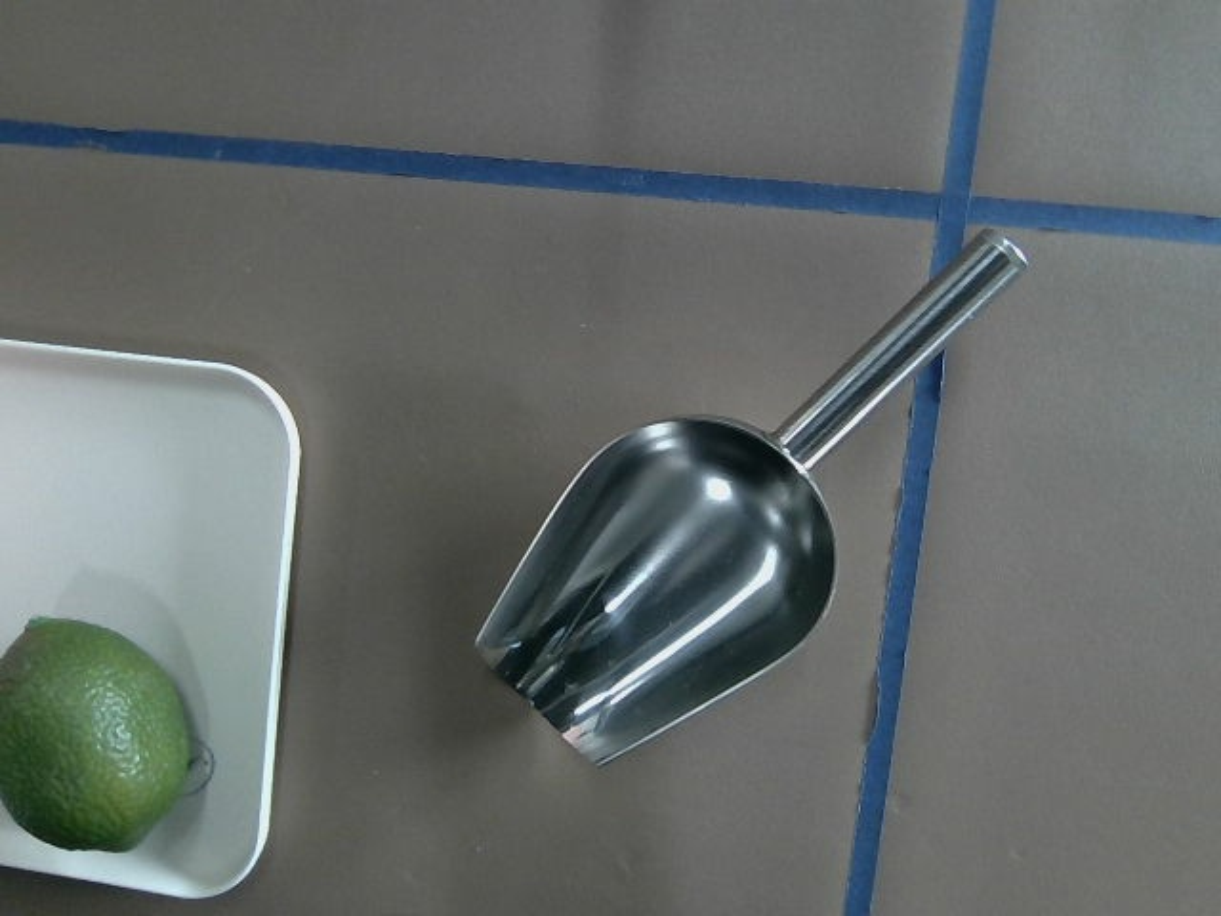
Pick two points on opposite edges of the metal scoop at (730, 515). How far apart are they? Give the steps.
Actual size: about 23.4 cm
Endpoints: (538, 708), (1006, 240)
Apparent size = sqrt((1006 - 538)^2 + (708 - 240)^2) = 662 px
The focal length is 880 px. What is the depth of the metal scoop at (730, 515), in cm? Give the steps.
Depth = focal length * actual size / apparent size = 880 * 23.4 / 662 = 31.1 cm
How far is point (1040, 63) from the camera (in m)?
0.32
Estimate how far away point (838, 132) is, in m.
0.33
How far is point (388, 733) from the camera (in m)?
0.37
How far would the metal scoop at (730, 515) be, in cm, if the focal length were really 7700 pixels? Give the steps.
Depth = focal length * actual size / apparent size = 7700 * 23.4 / 662 = 272.2 cm
